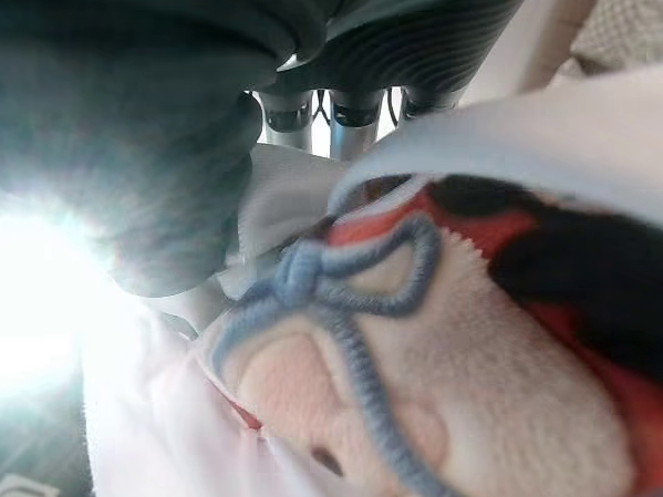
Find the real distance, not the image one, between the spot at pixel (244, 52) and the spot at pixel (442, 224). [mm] roughly 48 mm
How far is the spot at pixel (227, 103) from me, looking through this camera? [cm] roughly 6.5 cm
